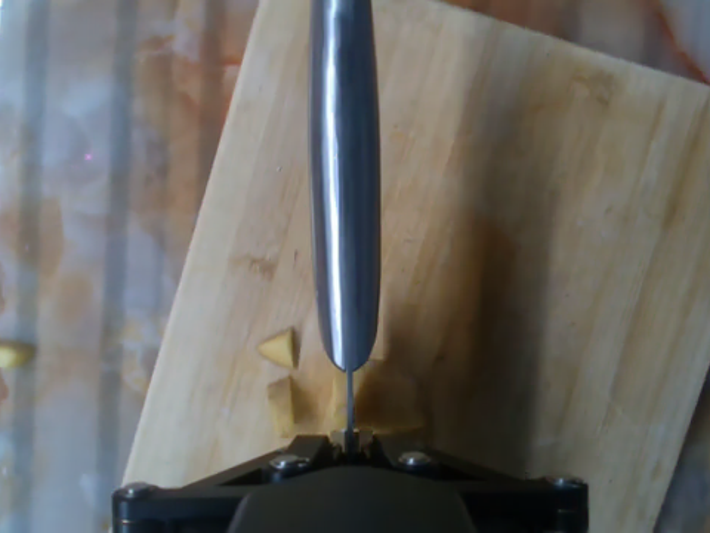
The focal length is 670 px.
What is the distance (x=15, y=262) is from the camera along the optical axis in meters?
0.312

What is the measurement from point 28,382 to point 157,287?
7.5 centimetres

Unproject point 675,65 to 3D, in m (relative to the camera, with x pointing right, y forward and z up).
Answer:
(0.147, 0.305, 0.092)

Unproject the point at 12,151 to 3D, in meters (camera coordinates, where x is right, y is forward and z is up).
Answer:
(-0.156, 0.308, 0.052)

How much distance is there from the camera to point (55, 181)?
12.16 inches

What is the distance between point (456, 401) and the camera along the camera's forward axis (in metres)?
0.300

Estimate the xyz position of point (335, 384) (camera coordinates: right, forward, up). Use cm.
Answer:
(-0.9, 29.8, -5.2)

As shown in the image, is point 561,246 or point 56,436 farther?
point 56,436

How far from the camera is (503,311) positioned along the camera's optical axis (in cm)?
29.7

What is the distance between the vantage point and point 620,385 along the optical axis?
11.75 inches

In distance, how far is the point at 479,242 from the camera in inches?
11.59

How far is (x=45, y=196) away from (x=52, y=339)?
66 millimetres

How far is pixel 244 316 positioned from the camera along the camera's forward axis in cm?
29.6

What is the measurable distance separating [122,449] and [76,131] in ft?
0.489

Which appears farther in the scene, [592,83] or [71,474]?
[71,474]

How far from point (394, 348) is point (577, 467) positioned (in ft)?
0.323

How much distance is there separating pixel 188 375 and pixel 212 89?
0.129m

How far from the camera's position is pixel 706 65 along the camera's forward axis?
12.00 inches

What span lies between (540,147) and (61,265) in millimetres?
224

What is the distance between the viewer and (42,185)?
0.309 m
